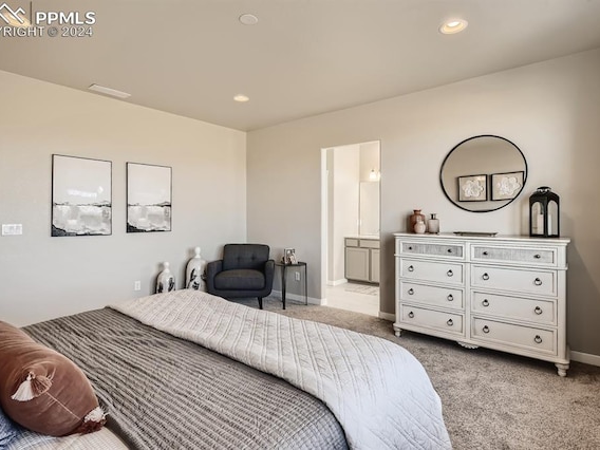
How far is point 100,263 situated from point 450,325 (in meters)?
3.90

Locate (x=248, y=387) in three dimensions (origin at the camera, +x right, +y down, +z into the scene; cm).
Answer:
(-19, 60, 131)

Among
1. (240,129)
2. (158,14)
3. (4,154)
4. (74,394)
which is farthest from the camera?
(240,129)

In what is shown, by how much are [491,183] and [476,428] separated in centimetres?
232

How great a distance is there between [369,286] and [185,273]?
125 inches

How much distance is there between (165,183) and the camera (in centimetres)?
475

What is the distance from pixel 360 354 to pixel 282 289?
3.43 meters

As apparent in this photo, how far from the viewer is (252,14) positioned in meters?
2.45

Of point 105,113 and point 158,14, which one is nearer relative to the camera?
point 158,14

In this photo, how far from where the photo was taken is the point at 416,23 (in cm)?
257

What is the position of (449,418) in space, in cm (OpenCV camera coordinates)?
(93, 121, 219)

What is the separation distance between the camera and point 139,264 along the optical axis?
14.8 feet

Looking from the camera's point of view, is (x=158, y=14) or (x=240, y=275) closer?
(x=158, y=14)

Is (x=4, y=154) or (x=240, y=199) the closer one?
(x=4, y=154)

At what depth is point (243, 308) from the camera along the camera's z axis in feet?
7.66

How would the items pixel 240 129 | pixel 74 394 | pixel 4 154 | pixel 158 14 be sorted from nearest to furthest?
pixel 74 394 < pixel 158 14 < pixel 4 154 < pixel 240 129

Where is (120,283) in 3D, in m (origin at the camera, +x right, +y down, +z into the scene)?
(-2.20, 0.72, 4.33)

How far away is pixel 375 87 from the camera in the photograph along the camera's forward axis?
382cm

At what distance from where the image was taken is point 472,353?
3.23m

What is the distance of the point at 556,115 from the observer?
3145mm

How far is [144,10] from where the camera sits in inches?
94.3

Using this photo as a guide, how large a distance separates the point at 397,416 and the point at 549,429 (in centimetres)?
138

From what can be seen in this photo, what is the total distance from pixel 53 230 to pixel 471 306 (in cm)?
429
